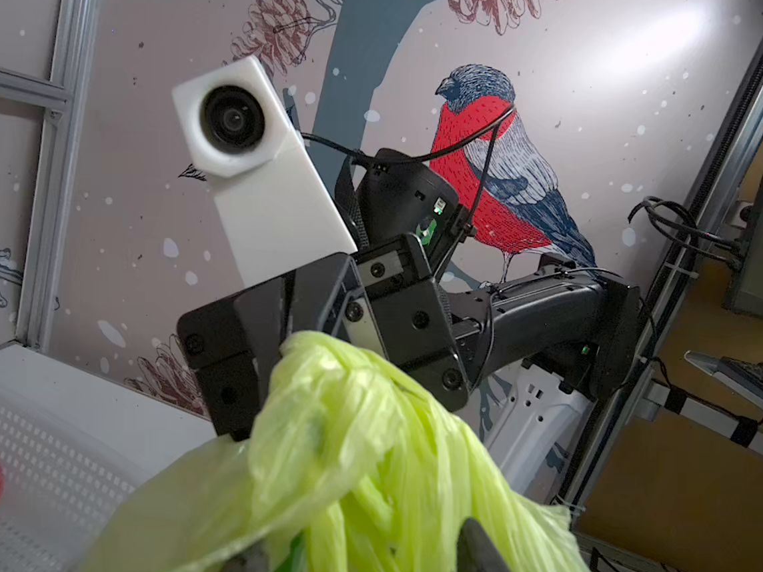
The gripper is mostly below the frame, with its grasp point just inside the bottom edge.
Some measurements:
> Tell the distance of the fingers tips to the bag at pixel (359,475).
Approximately 0.6in.
